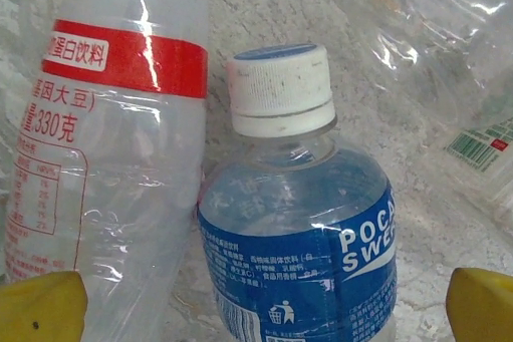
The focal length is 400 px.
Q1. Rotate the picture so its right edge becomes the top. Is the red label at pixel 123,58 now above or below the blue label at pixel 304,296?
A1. below

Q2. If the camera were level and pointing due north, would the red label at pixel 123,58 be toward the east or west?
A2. west

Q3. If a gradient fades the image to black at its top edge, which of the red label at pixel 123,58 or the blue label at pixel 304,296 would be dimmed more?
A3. the red label

